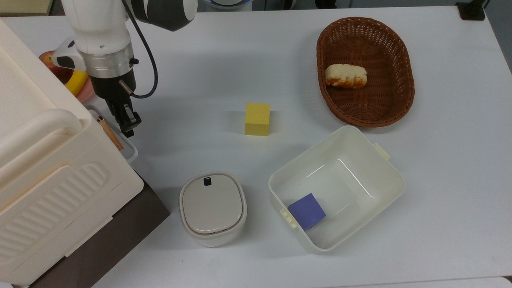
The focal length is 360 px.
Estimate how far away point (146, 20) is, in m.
0.600
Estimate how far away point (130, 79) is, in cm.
63.6
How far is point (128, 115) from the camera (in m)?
0.665
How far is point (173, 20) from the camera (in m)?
0.579
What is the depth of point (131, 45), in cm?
59.8
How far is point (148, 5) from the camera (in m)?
0.566
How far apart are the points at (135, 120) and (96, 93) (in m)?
0.082
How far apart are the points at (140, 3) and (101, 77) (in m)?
0.137
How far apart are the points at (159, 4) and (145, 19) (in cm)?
4.9
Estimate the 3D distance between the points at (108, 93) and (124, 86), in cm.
3.0
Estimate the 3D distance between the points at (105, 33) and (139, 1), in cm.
7.7
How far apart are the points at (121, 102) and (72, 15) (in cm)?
17.6
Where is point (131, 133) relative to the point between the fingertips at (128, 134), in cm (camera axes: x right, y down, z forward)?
1.2, -0.2, -1.8
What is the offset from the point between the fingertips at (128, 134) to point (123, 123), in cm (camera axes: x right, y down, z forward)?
0.9, -2.0, -5.0
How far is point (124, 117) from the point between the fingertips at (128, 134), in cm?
6.8
